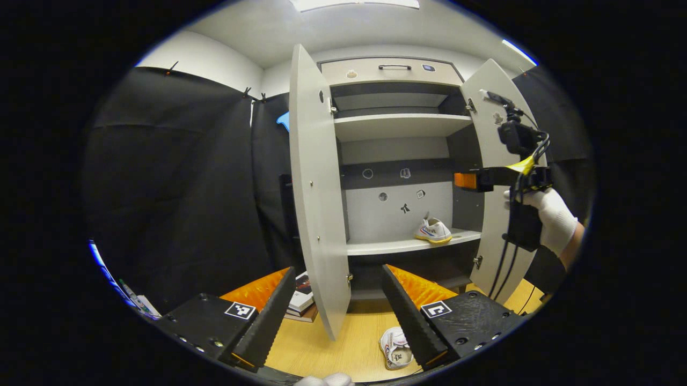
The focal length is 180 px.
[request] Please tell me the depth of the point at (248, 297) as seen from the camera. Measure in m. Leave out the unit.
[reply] 0.082
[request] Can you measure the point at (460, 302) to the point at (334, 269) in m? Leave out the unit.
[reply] 0.297
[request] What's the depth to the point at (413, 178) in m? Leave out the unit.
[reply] 0.691
